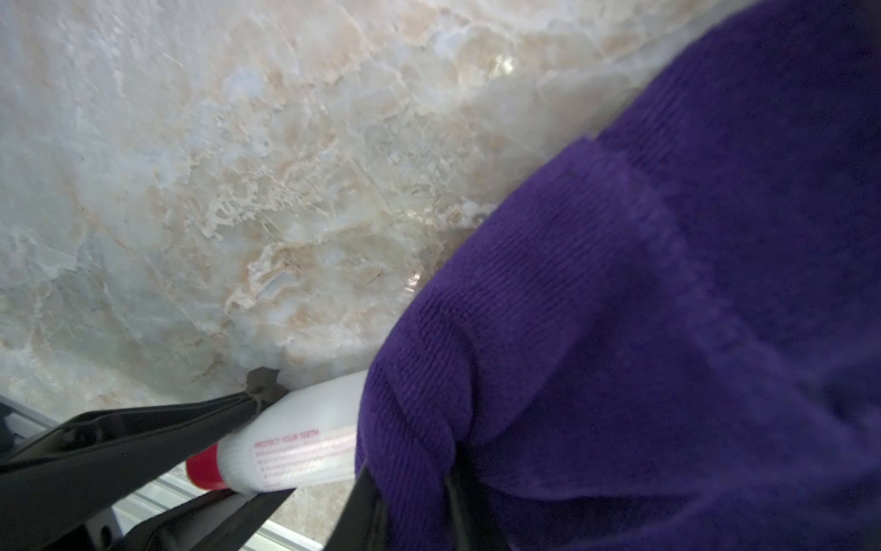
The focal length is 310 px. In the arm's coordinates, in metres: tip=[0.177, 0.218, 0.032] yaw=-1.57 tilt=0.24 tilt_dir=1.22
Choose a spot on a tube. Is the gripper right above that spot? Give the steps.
Tube: pixel (294, 442)
Going straight down, the gripper lands at: (443, 391)
Gap right in the picture ≈ -0.052 m
Gap up in the picture ≈ -0.014 m
Picture right, in the arm's axes = (cos(yaw), sin(yaw)) = (cos(-1.57), sin(-1.57)) = (0.001, -1.000)
Picture up, in the arm's axes = (-sin(yaw), cos(yaw)) = (1.000, 0.001)
Move = gap right × picture right + gap up × picture up = -0.052 × (0.001, -1.000) + (-0.014) × (1.000, 0.001) = (-0.014, 0.052) m
Target = tip + move = (0.177, 0.218) + (-0.014, 0.052) = (0.163, 0.270) m
Distance to move = √((-0.014)² + 0.052²) = 0.054 m
Lined up (within 0.02 m)? 0.054 ≥ 0.02, so no
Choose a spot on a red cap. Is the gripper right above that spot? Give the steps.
Red cap: pixel (202, 469)
Going straight down, the gripper lands at: (443, 391)
Gap right in the picture ≈ -0.095 m
Gap up in the picture ≈ -0.034 m
Picture right, in the arm's axes = (cos(yaw), sin(yaw)) = (cos(-1.57), sin(-1.57)) = (0.001, -1.000)
Picture up, in the arm's axes = (-sin(yaw), cos(yaw)) = (1.000, 0.001)
Move = gap right × picture right + gap up × picture up = -0.095 × (0.001, -1.000) + (-0.034) × (1.000, 0.001) = (-0.034, 0.095) m
Target = tip + move = (0.177, 0.218) + (-0.034, 0.095) = (0.143, 0.313) m
Distance to move = √((-0.034)² + 0.095²) = 0.101 m
Lined up (within 0.02 m)? 0.101 ≥ 0.02, so no
